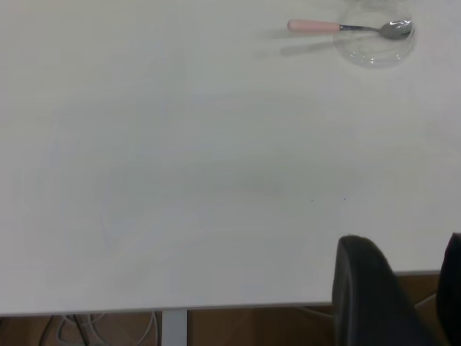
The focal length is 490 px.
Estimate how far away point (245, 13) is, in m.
0.591
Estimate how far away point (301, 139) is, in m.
0.516
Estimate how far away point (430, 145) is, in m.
0.500
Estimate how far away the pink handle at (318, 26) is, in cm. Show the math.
True span ≈ 5.8 cm
Edge pixels: (287, 25), (339, 27)
Span in pixels = √((339 - 287)² + (27 - 25)²) = 52 px
Depth = focal length · true span / span in pixels = 490 · 5.8 / 52 = 54.7 cm
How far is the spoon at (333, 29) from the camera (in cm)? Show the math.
True span ≈ 13.8 cm
Edge pixels: (288, 29), (412, 29)
Span in pixels = 412 - 288 = 124 px
Depth = focal length · true span / span in pixels = 490 · 13.8 / 124 = 54.5 cm
